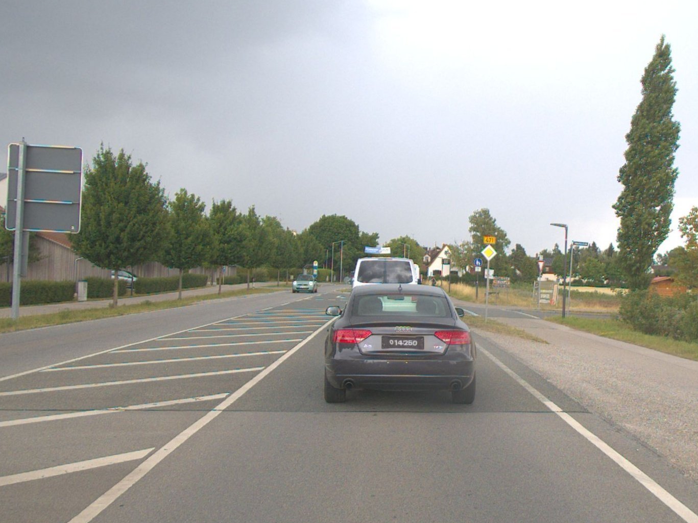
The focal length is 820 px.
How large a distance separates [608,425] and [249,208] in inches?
2781

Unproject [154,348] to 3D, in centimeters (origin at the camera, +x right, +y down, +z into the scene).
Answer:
(-387, 166, 1680)

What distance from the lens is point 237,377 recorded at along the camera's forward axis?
12283 mm

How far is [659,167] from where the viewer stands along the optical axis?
47043mm

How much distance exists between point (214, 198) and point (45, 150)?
3635cm

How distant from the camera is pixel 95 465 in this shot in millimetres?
6665

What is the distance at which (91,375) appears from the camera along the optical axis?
12517 millimetres

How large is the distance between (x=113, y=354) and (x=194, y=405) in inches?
252

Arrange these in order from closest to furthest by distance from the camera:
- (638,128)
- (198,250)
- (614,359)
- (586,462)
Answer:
(586,462)
(614,359)
(638,128)
(198,250)

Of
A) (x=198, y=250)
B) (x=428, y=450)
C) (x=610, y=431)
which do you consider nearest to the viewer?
(x=428, y=450)

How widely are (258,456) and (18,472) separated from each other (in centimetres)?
183

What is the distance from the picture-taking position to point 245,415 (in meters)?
8.96

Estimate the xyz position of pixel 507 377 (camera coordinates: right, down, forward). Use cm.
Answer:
(240, 168, 1231)

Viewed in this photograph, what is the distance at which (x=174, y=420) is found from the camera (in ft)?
28.4

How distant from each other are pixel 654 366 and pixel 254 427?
423 inches

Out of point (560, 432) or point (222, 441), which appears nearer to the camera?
point (222, 441)

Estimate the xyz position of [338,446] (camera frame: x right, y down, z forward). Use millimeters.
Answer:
(-88, 1572, 7346)

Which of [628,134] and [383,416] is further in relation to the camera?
[628,134]

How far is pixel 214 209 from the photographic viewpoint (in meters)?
65.7

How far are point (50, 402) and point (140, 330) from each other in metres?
12.8

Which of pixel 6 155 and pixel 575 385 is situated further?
pixel 6 155

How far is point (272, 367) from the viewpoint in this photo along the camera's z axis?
13603mm

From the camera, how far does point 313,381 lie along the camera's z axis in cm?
1192
